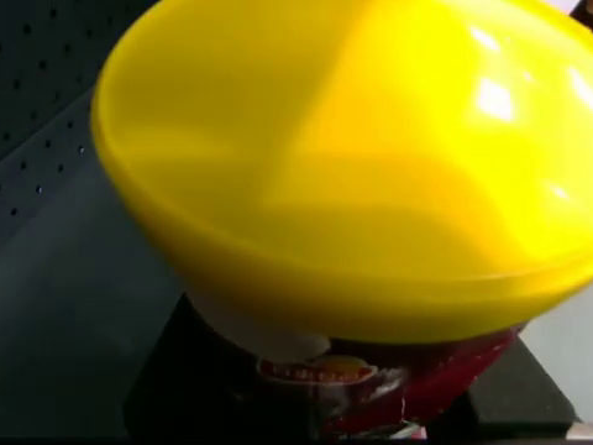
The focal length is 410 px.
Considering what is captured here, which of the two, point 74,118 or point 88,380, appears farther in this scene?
point 74,118

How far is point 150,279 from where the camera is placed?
0.277 metres

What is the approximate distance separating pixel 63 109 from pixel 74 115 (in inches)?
0.45

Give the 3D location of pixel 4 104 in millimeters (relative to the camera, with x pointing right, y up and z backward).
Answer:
(-191, 77, -263)

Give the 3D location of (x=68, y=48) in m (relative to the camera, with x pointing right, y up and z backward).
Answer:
(-0.169, 0.129, -0.300)

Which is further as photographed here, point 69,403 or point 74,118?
point 74,118

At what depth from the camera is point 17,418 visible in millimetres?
219

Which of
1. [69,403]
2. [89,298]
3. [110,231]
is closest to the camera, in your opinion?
[69,403]

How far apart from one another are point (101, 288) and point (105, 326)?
0.094 feet

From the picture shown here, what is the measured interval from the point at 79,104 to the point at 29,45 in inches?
2.28

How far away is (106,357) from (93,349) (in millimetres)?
11

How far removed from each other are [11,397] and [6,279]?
0.271 ft

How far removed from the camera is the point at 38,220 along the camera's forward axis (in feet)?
0.992

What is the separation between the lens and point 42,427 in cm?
21.8

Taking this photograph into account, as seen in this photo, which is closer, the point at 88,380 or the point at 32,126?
the point at 88,380

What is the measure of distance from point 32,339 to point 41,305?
2.3 centimetres

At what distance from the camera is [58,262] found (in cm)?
28.1

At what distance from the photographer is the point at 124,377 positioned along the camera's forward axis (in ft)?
0.777

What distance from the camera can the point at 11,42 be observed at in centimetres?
25.8

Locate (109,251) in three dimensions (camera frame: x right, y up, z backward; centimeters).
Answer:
(-13.5, -2.2, -28.9)

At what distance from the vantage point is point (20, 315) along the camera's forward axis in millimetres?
256

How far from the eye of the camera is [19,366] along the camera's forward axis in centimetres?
23.6

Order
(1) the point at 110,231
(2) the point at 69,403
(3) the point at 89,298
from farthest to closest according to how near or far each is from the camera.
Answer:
1. (1) the point at 110,231
2. (3) the point at 89,298
3. (2) the point at 69,403
